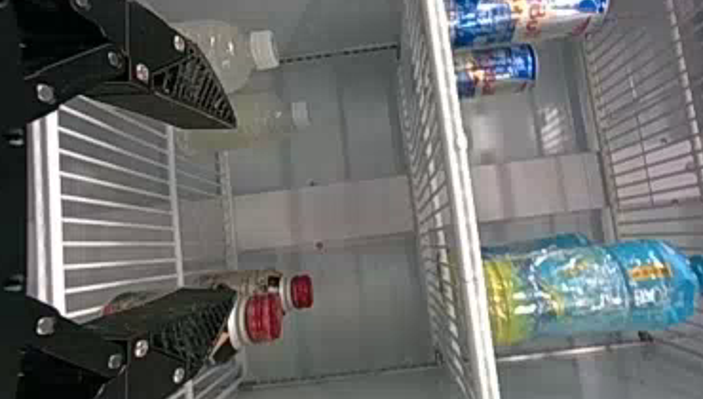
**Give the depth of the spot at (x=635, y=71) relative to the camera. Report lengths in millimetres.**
474 millimetres

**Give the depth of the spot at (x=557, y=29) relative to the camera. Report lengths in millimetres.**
317 millimetres

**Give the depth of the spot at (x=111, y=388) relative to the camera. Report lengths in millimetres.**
110 millimetres

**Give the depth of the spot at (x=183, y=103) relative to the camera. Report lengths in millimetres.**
153 millimetres

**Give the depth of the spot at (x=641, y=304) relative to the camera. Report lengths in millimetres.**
282 millimetres

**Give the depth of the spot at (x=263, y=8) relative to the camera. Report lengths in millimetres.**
494 millimetres

